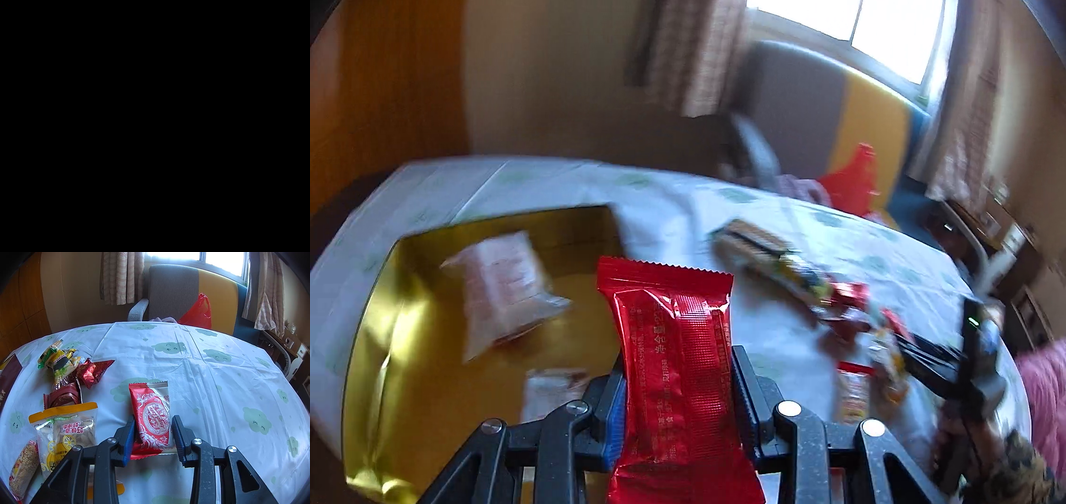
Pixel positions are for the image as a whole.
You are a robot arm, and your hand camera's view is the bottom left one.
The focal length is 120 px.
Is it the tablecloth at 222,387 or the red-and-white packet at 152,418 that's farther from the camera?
The tablecloth

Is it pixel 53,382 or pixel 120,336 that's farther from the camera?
Pixel 120,336

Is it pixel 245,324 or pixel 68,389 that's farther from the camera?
Pixel 245,324

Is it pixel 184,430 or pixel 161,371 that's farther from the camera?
Pixel 161,371

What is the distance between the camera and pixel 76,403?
10.8 cm

